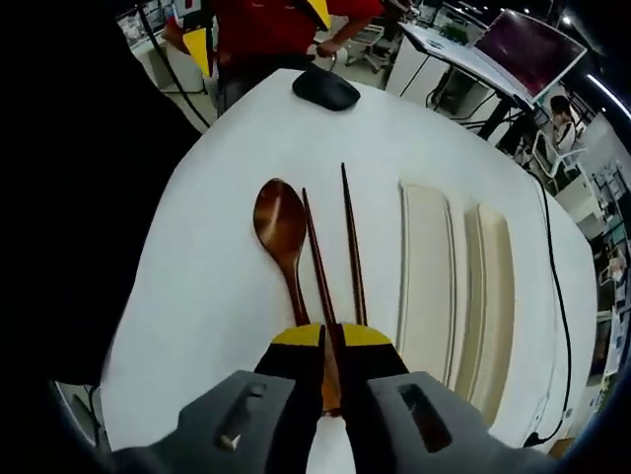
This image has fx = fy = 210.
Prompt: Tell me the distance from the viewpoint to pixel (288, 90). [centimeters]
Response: approx. 25.4 cm

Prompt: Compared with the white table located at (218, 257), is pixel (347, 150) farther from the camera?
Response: yes

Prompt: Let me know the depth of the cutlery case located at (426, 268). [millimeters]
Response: approx. 161 mm

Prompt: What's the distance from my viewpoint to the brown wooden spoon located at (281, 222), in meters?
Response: approx. 0.147 m

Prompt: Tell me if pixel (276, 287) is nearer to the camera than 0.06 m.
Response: no

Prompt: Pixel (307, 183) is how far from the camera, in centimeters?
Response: approx. 18.4 cm

